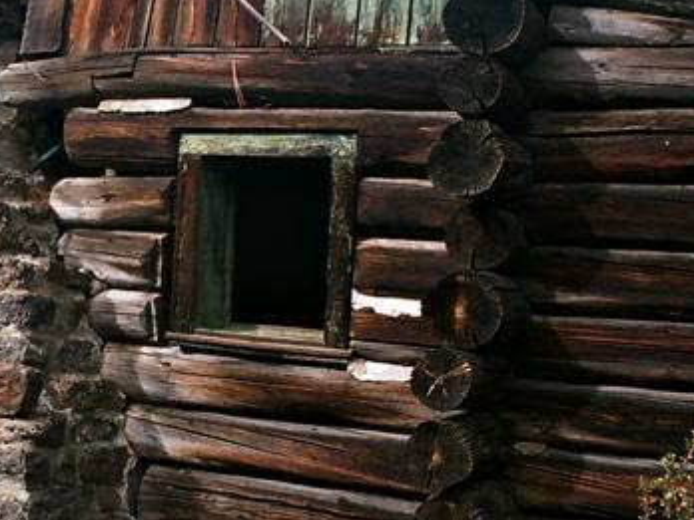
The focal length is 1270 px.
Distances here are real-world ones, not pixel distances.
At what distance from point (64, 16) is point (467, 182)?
2348mm

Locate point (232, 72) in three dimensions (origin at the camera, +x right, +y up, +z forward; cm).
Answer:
(-53, 87, 587)

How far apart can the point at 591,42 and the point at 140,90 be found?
6.78 feet

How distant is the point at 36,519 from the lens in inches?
209

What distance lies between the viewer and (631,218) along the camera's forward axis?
5.49 m

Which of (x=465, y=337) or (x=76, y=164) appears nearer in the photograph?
(x=465, y=337)

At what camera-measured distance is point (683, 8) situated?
552cm

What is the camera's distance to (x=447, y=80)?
17.6 ft

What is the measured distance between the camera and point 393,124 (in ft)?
18.5

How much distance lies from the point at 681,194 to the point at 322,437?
1.81 metres

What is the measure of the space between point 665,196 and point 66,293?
265cm

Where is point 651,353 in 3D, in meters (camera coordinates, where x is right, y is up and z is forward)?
(1.21, -0.38, 5.41)

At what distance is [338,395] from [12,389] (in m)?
1.43

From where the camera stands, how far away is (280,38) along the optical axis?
583 centimetres

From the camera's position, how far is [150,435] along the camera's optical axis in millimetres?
5980

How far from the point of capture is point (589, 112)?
562 centimetres

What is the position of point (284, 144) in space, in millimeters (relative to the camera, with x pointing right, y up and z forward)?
(-289, 526, 5806)

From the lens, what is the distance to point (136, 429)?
600 cm

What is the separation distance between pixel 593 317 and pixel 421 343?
2.34 feet

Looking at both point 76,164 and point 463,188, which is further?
point 76,164
